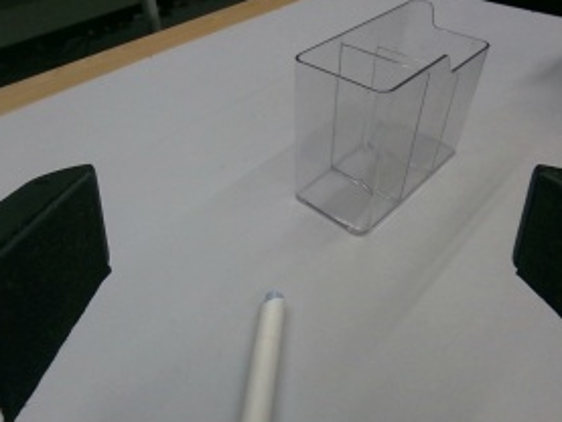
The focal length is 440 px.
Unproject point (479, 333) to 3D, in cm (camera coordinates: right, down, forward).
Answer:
(10.4, 6.4, 23.1)

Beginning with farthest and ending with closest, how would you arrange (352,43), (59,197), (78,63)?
1. (78,63)
2. (352,43)
3. (59,197)

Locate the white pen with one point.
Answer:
[260, 374]

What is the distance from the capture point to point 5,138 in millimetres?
373

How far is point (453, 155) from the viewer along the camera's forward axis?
0.34m

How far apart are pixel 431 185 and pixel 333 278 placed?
113 mm

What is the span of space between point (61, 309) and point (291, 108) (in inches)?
13.58

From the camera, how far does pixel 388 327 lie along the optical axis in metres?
0.23

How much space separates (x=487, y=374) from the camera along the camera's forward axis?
215 millimetres

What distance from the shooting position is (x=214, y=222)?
11.64 inches

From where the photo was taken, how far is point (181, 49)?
49.5 centimetres

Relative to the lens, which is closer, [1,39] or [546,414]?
[546,414]

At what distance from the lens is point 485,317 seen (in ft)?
0.78

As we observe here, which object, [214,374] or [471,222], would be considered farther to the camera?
[471,222]

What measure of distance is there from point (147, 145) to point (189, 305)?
0.17m

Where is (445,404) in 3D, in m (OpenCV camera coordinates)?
(0.076, 0.090, 0.205)

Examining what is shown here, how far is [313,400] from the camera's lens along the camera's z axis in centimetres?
20.8

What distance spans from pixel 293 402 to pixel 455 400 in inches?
2.98
